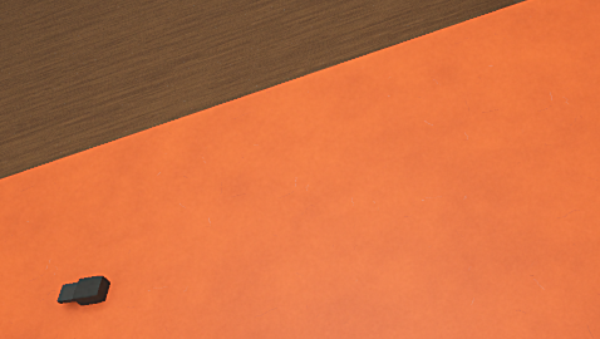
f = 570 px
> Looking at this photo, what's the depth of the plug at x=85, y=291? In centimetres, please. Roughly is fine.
Approximately 49 cm.
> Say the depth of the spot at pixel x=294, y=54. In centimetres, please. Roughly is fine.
Estimated at 173 cm.
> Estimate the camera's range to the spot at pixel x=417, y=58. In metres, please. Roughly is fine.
Roughly 0.58 m from the viewpoint.
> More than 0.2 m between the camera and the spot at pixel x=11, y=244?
Yes
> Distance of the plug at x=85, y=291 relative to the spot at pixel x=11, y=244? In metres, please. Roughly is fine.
Close to 0.14 m.
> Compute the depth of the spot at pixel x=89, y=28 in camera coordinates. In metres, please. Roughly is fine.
I'd say 2.24 m.
